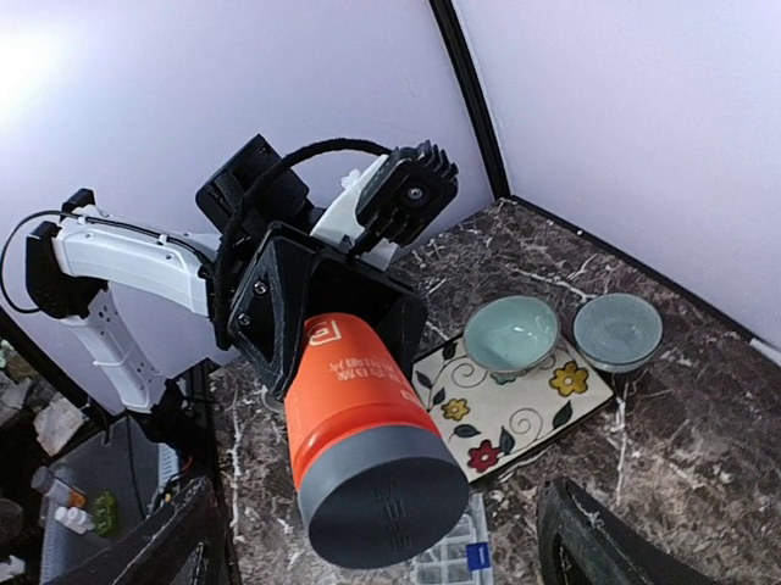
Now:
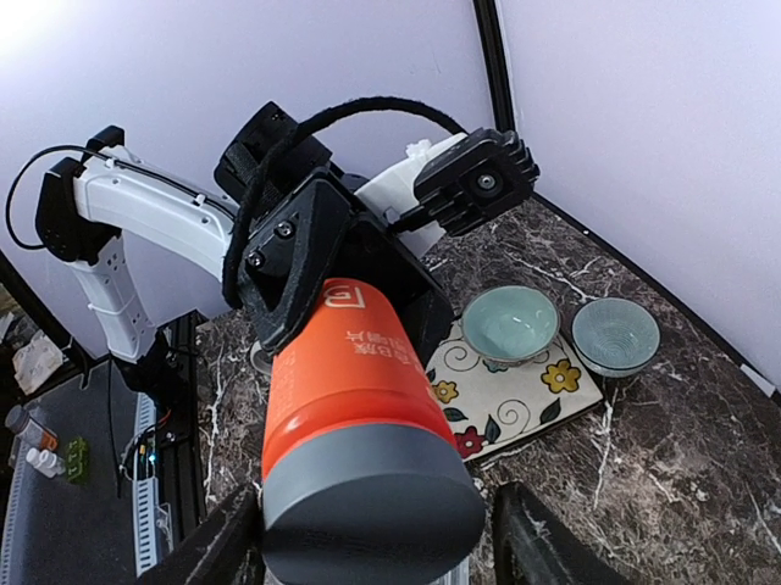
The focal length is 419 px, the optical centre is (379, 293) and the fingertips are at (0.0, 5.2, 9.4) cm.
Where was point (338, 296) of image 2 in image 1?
[318, 334]
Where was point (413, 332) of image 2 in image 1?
[392, 340]
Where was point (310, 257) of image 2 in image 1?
[287, 309]
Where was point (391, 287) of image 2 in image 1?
[364, 306]
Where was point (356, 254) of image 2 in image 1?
[326, 288]
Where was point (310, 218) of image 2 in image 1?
[277, 275]
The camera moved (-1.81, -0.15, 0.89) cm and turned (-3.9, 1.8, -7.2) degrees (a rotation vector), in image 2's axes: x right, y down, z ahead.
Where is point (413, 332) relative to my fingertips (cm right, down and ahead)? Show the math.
Match in image 1: (392, 340)
Lens distortion: small
Corrected for the turn = (392, 340) rotated by (3.9, -1.8, 7.2) degrees = (375, 312)
Parallax in x = 375 - 413 = -38 px
Pixels from centre = 375 - 379 = -4 px
Depth = (focal length * move right - pixels from centre * move ahead) / parallax = (419 * (-1.81) - (-4) * 0.89) / (-38) = (-758.39 - (-3.56)) / (-38) = -754.83 / (-38) = 19.9 cm
Right of the camera = (x - centre x) * depth / focal length = (413 - 379) * 19.9 / 419 = 1.6 cm
Down from the camera = (y - centre y) * depth / focal length = (332 - 293) * 19.9 / 419 = 1.9 cm
From the fingertips = (right, down, depth) - fingertips = (1.6, 1.9, 19.9) - (0.0, 5.2, 9.4) = (1.6, -3.3, 10.5) cm
Is that point where the fingertips would close? no
